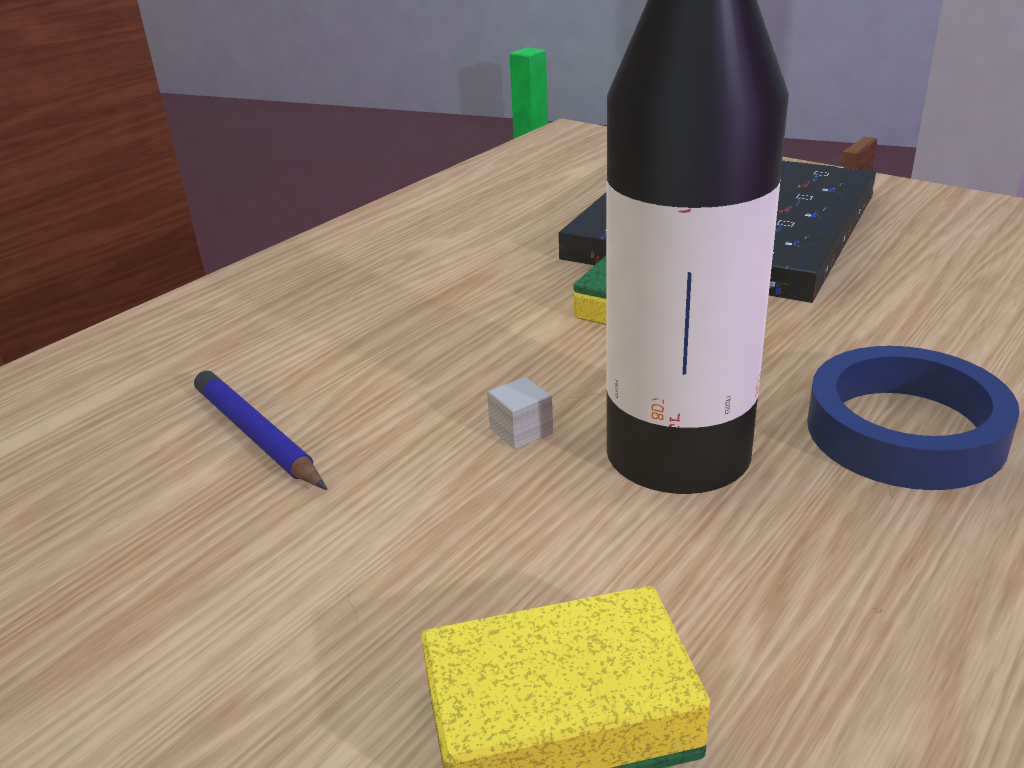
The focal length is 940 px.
Query: What is the depth value of the sponge at (567, 687)?
Result: 33 centimetres
Query: Depth to the spot at (660, 465), please.
Result: 46 centimetres
Query: What depth would a depth sensor at the camera report for the marker at (258, 429)?
Result: 51 centimetres
Query: From the camera, how far is the block at (520, 412)?
Result: 49 centimetres
Query: Who is nearer to the camera, the spot at (169, 66) or the spot at (522, 756)?
Result: the spot at (522, 756)
Query: How far from the camera would you say the spot at (2, 126) is?
Result: 155 centimetres
